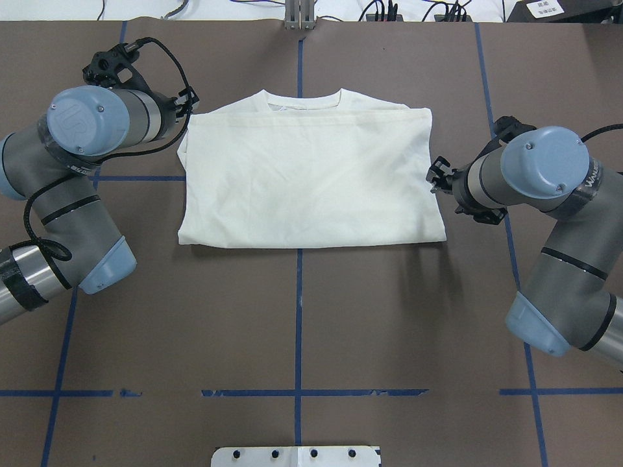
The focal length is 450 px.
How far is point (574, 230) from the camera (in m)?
0.52
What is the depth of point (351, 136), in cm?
93.1
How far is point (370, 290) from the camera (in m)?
0.82
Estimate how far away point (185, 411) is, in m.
0.74
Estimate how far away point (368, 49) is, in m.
1.02
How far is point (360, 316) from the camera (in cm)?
80.0
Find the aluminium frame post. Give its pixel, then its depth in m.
(299, 14), 0.993 m
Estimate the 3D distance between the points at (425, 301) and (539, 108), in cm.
50.4
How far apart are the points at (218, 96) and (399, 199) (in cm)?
44.6
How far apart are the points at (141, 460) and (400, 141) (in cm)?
72.3
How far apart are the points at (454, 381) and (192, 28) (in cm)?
91.9
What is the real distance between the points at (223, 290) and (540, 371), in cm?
56.8
